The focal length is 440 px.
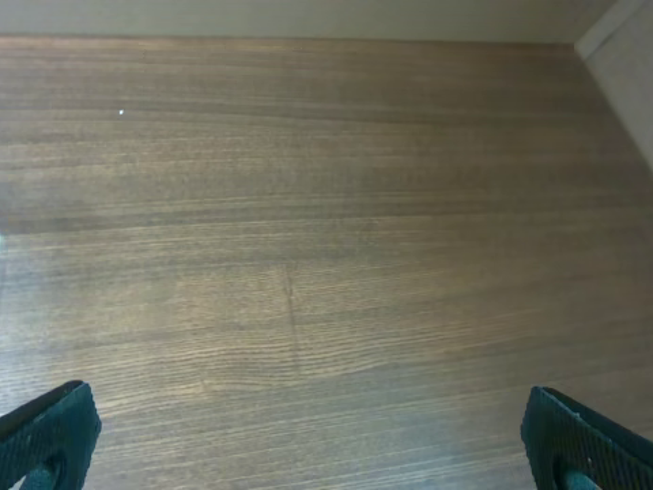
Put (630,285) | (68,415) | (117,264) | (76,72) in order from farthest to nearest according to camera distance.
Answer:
(630,285)
(76,72)
(117,264)
(68,415)

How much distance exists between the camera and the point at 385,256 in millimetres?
415

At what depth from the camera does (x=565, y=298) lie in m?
0.443

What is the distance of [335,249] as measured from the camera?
0.407 meters

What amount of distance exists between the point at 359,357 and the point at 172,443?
0.157 metres

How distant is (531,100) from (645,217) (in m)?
0.194

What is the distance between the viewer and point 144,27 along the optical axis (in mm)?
461

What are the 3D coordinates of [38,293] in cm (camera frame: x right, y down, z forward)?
(-22.1, 3.7, 32.8)

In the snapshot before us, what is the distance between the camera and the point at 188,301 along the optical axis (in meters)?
0.353

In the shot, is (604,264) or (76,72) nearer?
(76,72)

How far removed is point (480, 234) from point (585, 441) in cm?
39.7

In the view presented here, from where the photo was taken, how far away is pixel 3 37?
425mm

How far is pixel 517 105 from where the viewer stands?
0.559 m

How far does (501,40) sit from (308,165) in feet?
1.199

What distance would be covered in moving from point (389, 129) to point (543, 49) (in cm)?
31.0

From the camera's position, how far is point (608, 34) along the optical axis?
61.0 cm

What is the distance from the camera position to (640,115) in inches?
23.06

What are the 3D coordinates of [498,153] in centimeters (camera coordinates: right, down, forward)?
(19.7, -10.5, 51.3)

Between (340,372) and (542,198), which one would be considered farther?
(542,198)

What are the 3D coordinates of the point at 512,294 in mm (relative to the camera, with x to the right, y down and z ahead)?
(178, 48, 430)

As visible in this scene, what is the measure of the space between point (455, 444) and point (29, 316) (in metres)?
0.343

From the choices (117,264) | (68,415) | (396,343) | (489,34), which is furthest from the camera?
(489,34)

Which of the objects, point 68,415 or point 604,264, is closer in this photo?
point 68,415
